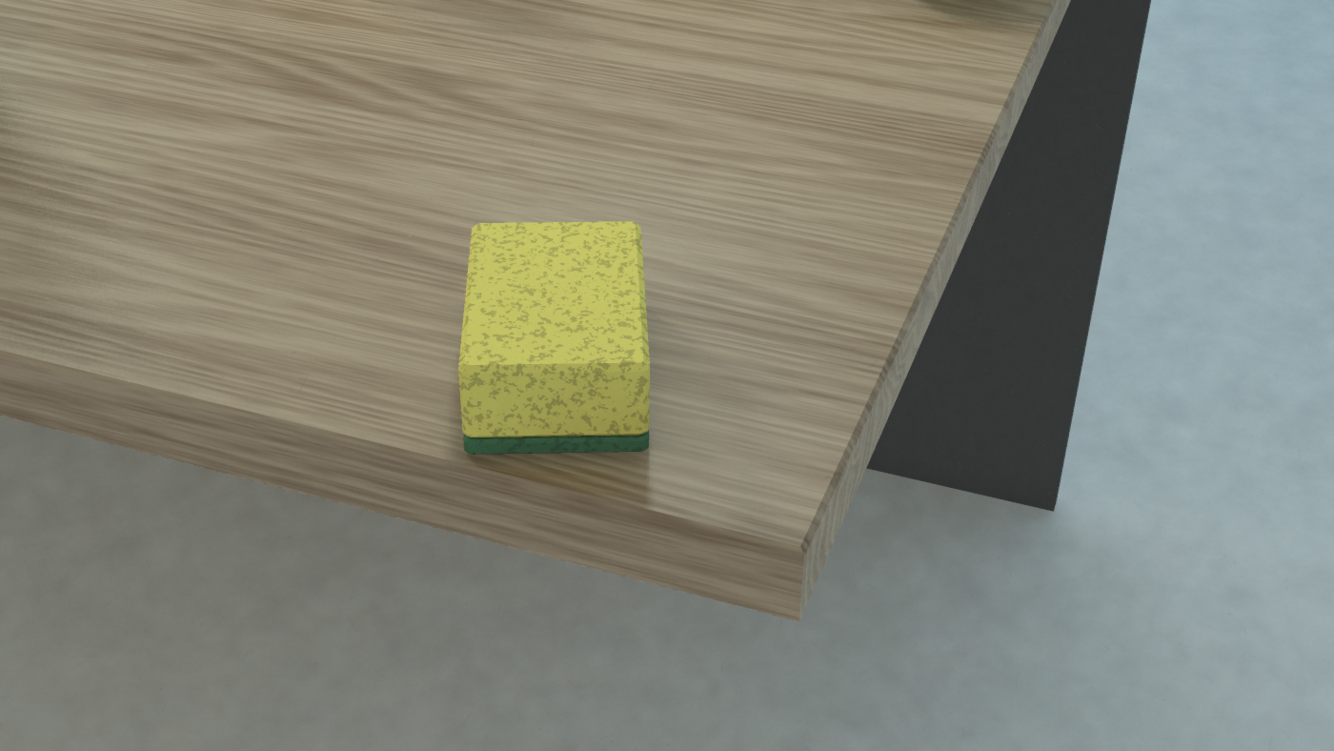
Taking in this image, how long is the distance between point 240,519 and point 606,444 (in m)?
1.356

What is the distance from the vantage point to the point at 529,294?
0.558m

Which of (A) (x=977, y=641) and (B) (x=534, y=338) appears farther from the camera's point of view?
(A) (x=977, y=641)

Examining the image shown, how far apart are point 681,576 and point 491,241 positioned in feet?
0.454

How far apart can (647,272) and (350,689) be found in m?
1.080

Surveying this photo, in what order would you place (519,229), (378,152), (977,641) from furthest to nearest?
1. (977,641)
2. (378,152)
3. (519,229)

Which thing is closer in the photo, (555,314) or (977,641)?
(555,314)

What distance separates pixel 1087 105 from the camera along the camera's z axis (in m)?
1.585

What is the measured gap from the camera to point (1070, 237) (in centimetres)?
166.5

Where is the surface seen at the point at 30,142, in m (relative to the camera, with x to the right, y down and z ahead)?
(-0.267, -0.098, 0.712)

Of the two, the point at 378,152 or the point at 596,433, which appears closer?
the point at 596,433

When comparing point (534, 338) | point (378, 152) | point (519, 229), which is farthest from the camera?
point (378, 152)

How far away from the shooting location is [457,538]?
70.81 inches

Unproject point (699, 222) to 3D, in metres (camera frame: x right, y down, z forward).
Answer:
(0.013, -0.060, 0.666)

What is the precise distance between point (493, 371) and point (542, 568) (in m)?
1.257

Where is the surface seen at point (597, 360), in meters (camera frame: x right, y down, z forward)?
(-0.021, -0.005, 0.527)

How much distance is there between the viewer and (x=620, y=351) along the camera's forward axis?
53.1 centimetres

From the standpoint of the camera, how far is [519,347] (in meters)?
0.532

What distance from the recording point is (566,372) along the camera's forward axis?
1.722ft

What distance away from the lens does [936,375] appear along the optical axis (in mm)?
1807

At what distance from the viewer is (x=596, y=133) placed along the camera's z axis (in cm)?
72.6

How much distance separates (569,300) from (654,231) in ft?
0.370
